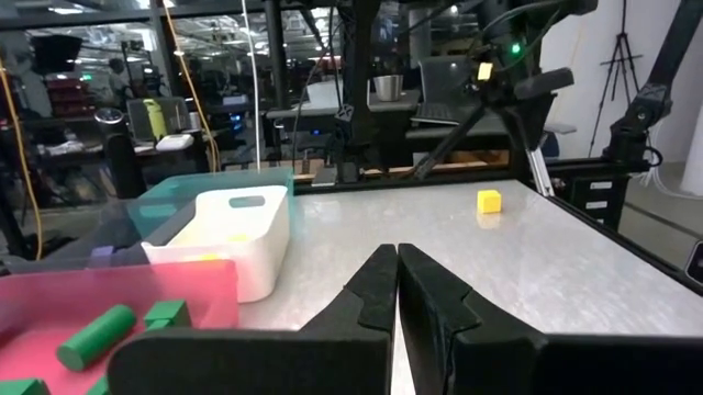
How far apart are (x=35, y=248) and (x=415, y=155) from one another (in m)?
2.672

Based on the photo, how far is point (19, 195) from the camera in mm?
2422

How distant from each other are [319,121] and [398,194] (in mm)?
411

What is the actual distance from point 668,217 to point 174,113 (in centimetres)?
317.8

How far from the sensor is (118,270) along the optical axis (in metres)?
0.358

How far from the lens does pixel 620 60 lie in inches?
104.44

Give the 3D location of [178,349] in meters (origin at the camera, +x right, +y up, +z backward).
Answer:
(-0.018, -0.015, -0.036)

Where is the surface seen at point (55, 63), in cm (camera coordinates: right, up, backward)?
(-246.5, 114.0, -289.8)

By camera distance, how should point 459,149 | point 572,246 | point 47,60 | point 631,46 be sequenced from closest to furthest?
point 572,246 < point 459,149 < point 631,46 < point 47,60

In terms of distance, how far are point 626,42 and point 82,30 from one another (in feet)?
13.993

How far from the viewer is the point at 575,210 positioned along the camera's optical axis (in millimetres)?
592

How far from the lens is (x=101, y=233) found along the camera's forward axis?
49.4 cm

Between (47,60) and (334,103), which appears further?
(47,60)

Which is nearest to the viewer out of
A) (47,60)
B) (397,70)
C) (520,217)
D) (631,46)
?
(520,217)

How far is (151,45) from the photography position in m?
2.982

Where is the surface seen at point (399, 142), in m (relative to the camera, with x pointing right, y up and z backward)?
(0.129, 0.172, -1.034)

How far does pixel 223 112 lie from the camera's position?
10.719 ft

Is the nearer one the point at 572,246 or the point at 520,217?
the point at 572,246

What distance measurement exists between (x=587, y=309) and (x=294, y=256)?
0.352 metres

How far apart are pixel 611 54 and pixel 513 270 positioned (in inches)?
120.58

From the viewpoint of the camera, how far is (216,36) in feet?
10.246

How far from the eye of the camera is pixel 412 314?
0.272ft
